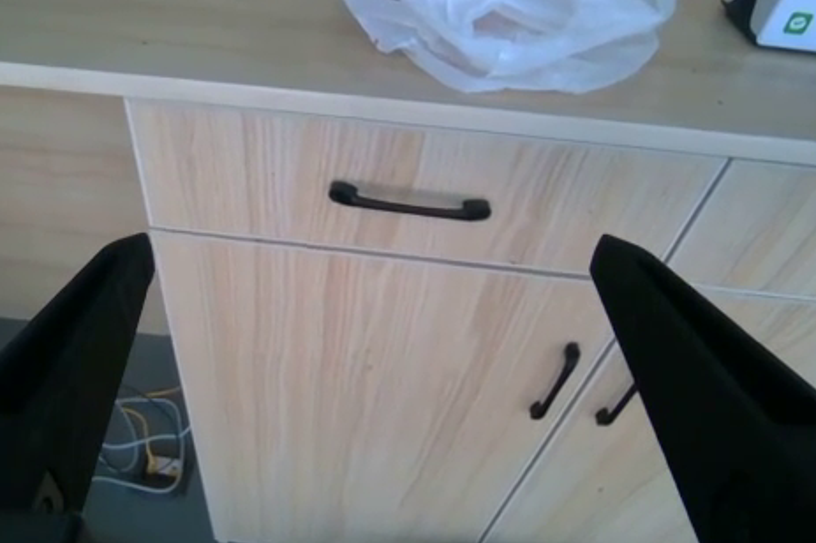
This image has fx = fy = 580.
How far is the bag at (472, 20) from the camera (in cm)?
39.9
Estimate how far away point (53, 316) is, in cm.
9.7
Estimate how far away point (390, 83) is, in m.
0.41
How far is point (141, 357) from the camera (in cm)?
132.4
